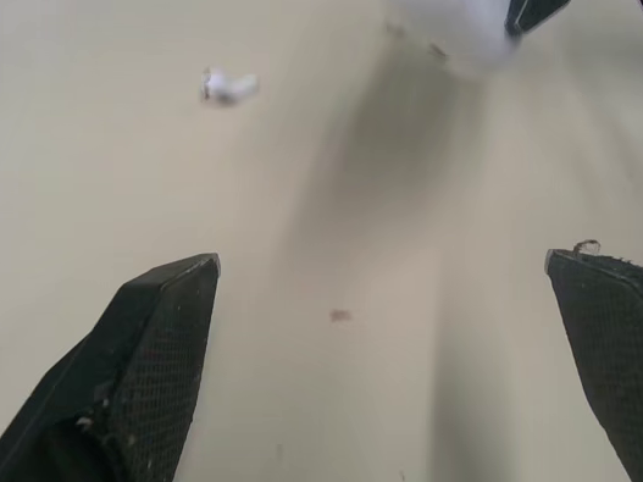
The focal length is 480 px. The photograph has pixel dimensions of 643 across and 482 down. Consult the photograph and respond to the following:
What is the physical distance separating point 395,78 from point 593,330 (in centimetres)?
21.4

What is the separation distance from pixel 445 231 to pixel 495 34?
0.279 feet

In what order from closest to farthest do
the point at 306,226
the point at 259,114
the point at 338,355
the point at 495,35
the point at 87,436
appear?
the point at 87,436 → the point at 495,35 → the point at 338,355 → the point at 306,226 → the point at 259,114

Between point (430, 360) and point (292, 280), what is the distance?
51mm

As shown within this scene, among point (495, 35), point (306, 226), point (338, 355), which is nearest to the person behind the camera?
point (495, 35)

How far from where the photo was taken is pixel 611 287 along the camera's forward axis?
75 millimetres

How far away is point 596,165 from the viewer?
0.222 meters

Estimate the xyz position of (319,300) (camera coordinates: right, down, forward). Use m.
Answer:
(-0.001, 0.019, 0.153)

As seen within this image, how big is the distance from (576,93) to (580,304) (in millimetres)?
238

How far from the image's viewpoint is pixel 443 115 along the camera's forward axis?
24.3cm

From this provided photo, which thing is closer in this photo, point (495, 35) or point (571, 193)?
point (495, 35)

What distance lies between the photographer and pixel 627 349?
7.1cm

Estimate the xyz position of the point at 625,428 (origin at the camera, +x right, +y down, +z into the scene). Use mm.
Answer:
(48, 29, 71)

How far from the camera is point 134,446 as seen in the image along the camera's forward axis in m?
0.064

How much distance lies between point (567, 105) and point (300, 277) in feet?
0.660

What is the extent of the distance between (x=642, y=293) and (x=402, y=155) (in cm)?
15.5

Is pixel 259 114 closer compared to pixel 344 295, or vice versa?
pixel 344 295

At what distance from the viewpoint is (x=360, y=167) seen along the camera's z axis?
0.207m

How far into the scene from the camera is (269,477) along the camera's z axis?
10.7 centimetres

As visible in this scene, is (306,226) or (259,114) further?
(259,114)

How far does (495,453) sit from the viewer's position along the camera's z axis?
122 mm

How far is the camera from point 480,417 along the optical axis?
0.423ft

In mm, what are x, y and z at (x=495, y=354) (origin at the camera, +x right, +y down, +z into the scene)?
(53, 35, 142)
